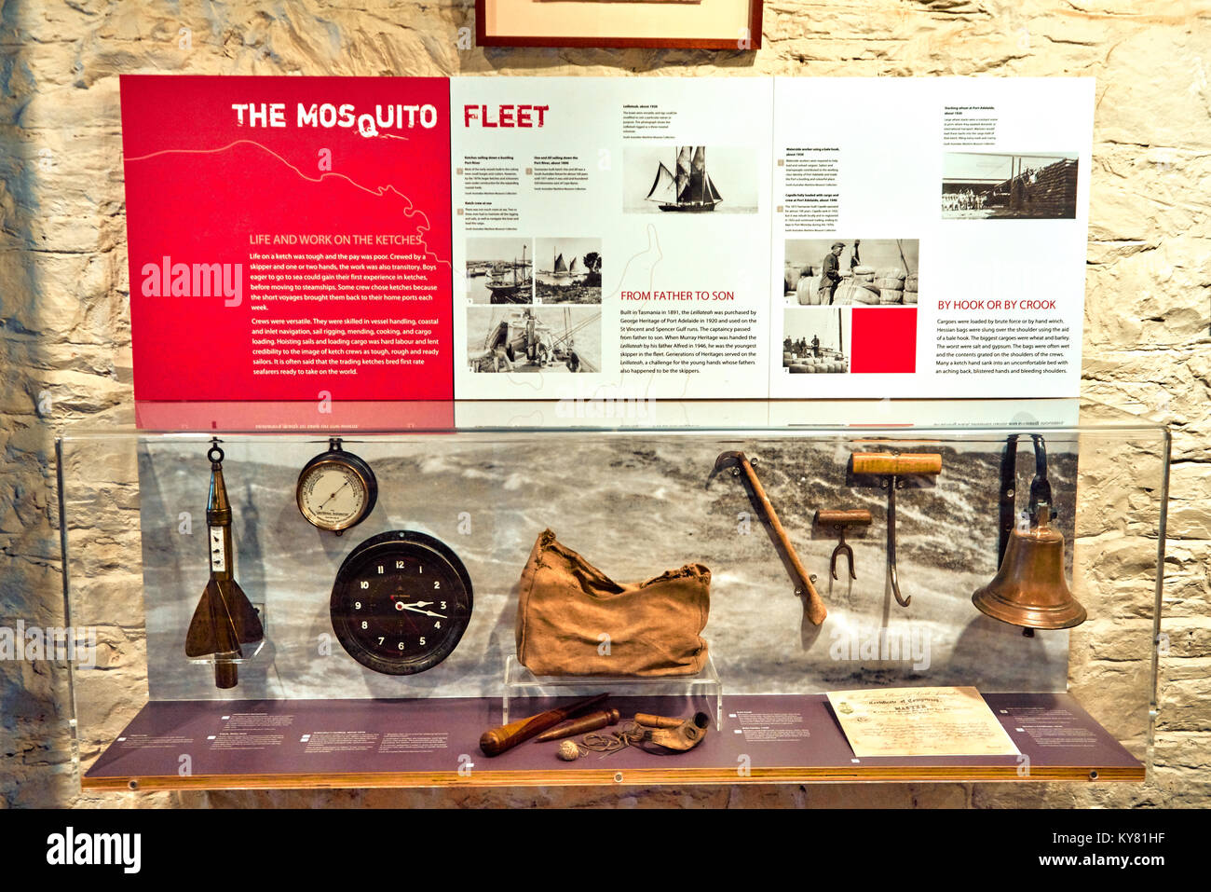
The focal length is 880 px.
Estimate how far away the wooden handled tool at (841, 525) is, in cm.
229.1
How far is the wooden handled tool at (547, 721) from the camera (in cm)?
216.8
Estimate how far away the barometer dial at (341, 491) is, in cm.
220.9
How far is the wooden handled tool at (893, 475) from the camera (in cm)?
221.1
